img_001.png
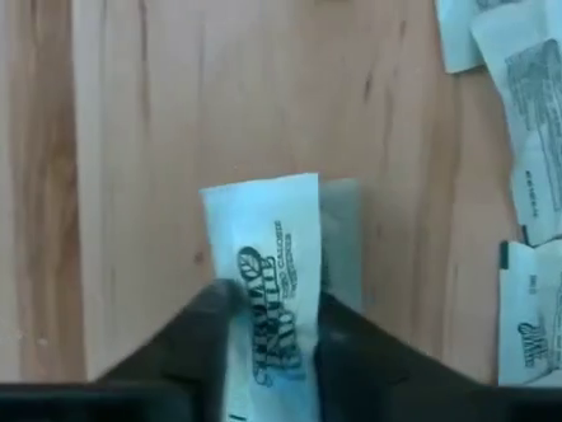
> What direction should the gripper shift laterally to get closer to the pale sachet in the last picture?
right
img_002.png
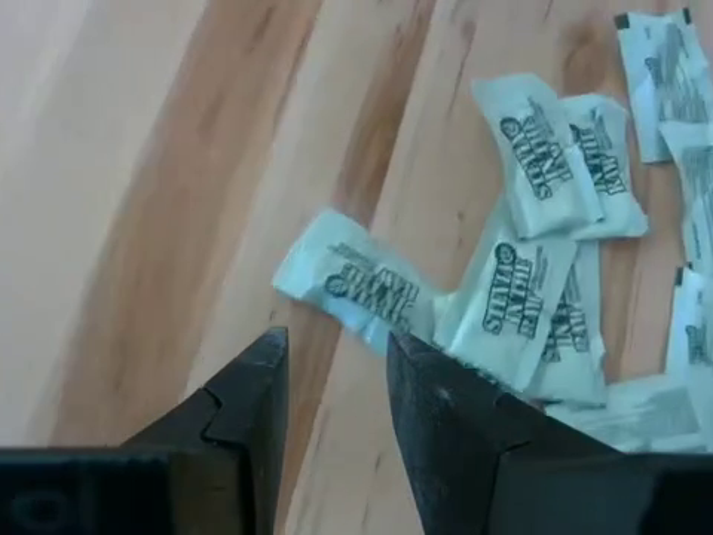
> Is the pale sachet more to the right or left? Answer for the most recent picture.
right
